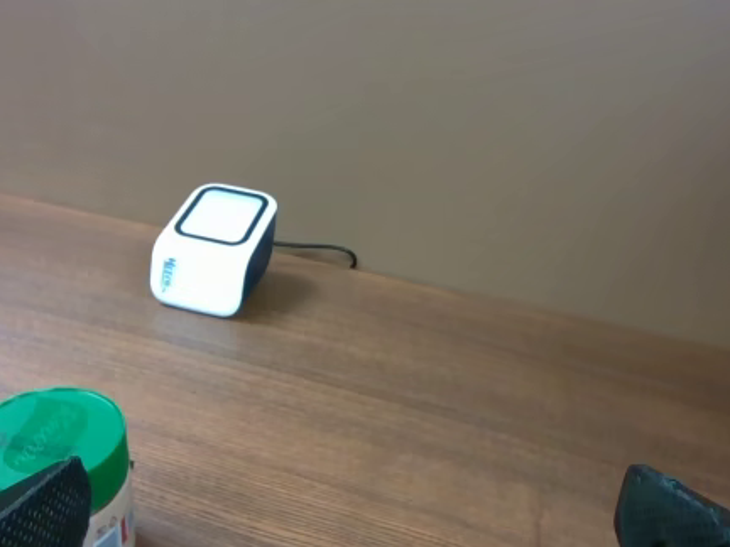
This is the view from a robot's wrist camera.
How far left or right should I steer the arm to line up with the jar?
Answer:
left by 13.2 cm
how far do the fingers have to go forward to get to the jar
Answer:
11.8 cm
